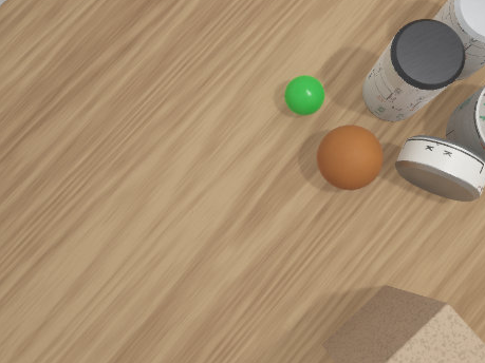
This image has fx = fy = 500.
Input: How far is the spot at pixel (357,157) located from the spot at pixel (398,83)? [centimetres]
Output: 7.9
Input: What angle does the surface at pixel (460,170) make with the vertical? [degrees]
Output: 84
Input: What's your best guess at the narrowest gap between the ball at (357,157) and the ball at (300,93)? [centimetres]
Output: 2.8
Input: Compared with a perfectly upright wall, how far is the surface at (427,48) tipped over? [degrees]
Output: 90
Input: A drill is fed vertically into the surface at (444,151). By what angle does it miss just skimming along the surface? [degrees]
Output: 70
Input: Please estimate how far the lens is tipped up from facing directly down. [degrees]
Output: 7
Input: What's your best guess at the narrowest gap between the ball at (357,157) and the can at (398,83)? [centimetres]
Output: 2.9
